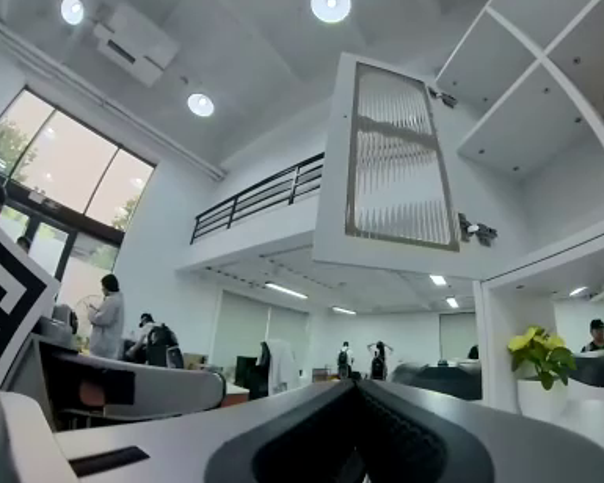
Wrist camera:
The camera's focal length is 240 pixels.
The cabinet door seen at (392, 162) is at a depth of 17 inches.
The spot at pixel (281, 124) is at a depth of 165 inches.
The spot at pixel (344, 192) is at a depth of 15 inches.
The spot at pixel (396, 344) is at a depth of 204 inches.
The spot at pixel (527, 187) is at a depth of 17 inches.
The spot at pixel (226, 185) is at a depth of 182 inches.
